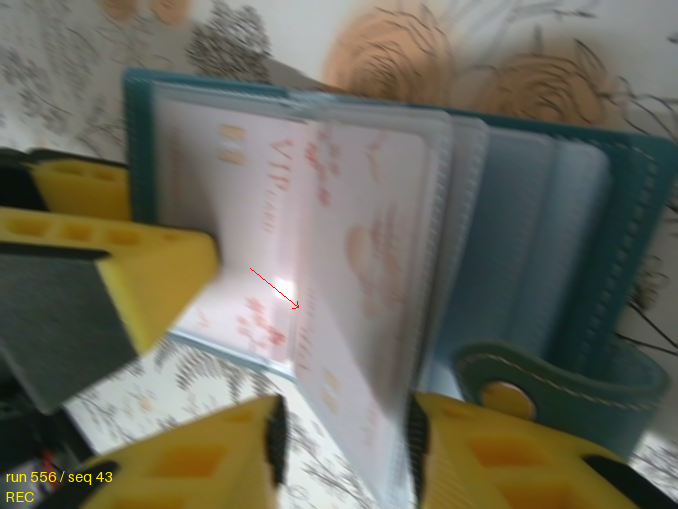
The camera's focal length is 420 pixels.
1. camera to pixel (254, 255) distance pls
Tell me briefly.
13.9cm, roughly.
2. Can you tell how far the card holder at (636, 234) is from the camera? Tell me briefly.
8.1cm or so.
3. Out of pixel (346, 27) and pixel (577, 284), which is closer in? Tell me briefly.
Pixel (577, 284) sits closer.
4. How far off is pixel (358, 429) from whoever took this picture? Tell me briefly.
Maybe 10.8cm.
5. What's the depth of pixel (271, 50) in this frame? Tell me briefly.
Close to 13.4cm.
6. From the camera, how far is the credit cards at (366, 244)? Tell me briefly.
Depth: 9.6cm.
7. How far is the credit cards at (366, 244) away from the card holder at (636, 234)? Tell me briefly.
They're about 5.5cm apart.
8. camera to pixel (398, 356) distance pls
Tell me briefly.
Around 9.2cm.
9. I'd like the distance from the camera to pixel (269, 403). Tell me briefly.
Maybe 8.2cm.
